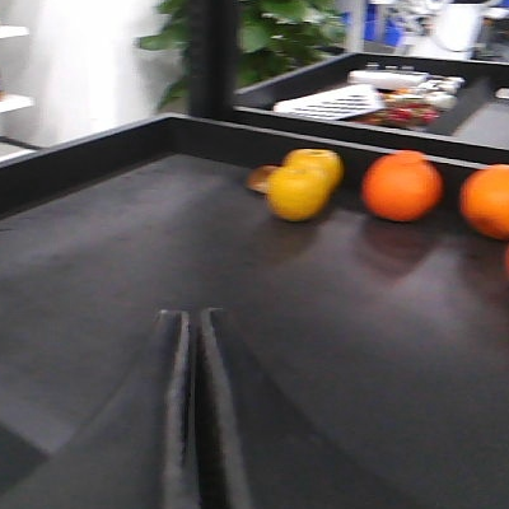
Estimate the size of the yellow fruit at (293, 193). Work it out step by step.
Real size ≈ 9.0 cm
Edges: (267, 193), (330, 193)
Apparent size = 330 - 267 = 63 px
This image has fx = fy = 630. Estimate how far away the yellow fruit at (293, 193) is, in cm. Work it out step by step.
Distance from the camera = focal length · real size / apparent size = 630 · 9.0 / 63 = 90.0 cm
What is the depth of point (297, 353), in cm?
59.9
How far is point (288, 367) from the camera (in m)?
0.579
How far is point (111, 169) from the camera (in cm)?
107.2
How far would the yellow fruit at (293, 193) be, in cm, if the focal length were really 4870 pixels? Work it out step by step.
Distance from the camera = focal length · real size / apparent size = 4870 · 9.0 / 63 = 695.7 cm
